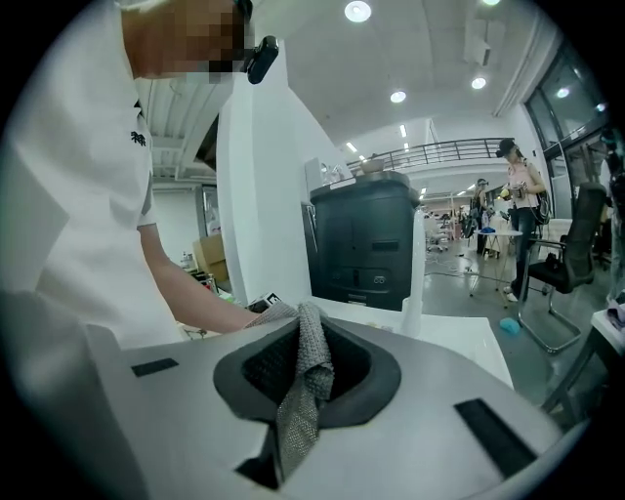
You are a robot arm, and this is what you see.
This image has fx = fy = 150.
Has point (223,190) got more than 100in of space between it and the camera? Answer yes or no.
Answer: No.
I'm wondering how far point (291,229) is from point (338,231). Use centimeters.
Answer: Looks like 25.8cm.
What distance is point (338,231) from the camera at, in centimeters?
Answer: I'd say 75.0cm.
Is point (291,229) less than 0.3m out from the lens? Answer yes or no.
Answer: No.
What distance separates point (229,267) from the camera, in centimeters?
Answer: Somewhere near 129.0cm.
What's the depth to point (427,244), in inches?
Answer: Roughly 136.3in from the viewpoint.
